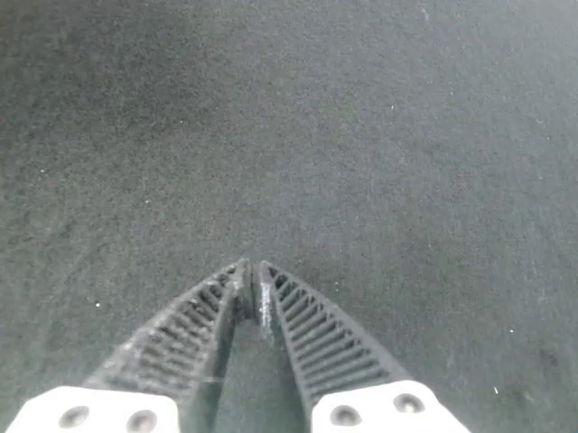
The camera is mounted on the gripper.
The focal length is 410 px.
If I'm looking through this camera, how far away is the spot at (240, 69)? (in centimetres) 21.4 centimetres
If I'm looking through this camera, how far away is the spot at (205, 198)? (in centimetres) 18.1 centimetres
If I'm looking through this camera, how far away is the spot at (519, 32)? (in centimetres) 28.9 centimetres
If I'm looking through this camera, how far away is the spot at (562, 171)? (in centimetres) 24.7 centimetres
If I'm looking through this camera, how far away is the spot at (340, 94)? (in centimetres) 22.6 centimetres
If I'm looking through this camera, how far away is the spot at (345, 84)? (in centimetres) 22.9 centimetres
